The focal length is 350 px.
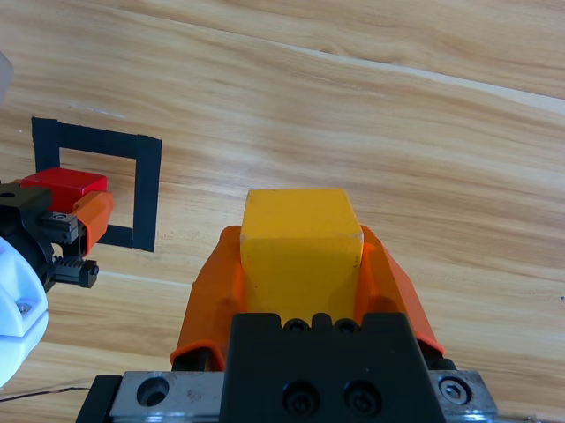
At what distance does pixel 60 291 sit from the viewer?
1.068 ft

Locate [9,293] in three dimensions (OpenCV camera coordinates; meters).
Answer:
(-0.116, 0.032, 0.146)

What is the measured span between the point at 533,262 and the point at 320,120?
0.245m

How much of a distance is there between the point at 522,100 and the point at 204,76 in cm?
25.1

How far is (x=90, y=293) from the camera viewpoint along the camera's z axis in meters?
0.327

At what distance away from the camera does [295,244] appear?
116 mm

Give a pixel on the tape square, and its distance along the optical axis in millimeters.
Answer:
(140, 189), 293 millimeters

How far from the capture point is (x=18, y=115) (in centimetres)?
27.0

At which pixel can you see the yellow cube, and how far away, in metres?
(301, 245), 0.116 metres

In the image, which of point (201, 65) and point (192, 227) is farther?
point (192, 227)

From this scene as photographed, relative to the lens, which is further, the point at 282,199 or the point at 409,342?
the point at 282,199

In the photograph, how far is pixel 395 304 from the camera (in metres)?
0.098

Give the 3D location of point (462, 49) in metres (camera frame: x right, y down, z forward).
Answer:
(0.136, -0.128, 0.259)

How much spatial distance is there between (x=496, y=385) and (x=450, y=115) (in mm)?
304

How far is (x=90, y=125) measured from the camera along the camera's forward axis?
0.274 m

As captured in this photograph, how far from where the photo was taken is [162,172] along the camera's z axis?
28.8cm

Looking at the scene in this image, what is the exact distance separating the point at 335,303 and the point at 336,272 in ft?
0.045

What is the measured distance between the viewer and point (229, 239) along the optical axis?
133 mm

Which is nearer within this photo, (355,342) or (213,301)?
(355,342)
